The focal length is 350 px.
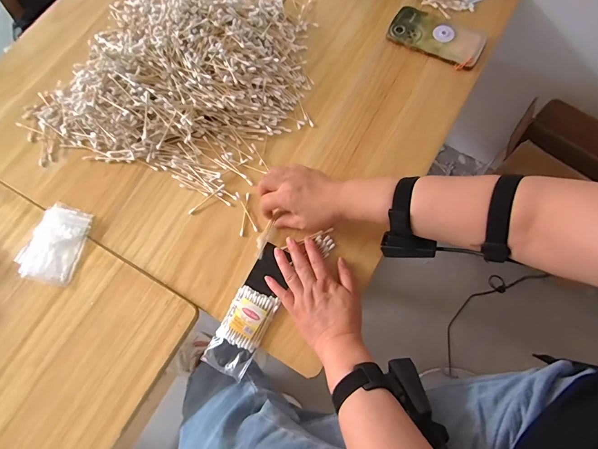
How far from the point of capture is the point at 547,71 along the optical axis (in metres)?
0.668

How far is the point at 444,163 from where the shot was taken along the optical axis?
111.9 cm

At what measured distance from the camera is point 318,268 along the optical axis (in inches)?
19.06

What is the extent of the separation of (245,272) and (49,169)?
0.379 metres

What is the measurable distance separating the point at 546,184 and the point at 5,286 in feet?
2.352

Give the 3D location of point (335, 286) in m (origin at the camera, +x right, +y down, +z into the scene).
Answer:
(0.050, 0.084, 0.471)

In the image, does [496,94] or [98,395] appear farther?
[496,94]

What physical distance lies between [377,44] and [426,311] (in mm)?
675

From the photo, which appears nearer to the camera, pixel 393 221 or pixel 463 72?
pixel 393 221

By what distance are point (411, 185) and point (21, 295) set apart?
1.889ft

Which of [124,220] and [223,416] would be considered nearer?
[223,416]

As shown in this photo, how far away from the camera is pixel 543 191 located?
32.5 cm

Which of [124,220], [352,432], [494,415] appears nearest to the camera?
[352,432]

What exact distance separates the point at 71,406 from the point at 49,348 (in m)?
0.087

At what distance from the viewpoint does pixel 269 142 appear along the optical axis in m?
0.576

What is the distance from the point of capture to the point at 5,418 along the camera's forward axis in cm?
46.8

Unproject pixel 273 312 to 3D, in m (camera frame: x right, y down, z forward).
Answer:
(-0.035, 0.125, 0.490)

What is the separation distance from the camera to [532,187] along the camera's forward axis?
0.336m

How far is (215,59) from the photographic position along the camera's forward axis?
1.815 ft

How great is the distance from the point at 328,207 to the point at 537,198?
22.5 cm

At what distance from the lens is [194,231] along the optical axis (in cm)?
54.1

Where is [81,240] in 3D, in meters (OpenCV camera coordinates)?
(-0.330, 0.025, 0.535)

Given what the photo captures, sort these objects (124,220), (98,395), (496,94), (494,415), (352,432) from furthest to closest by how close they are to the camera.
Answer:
(496,94), (124,220), (98,395), (494,415), (352,432)
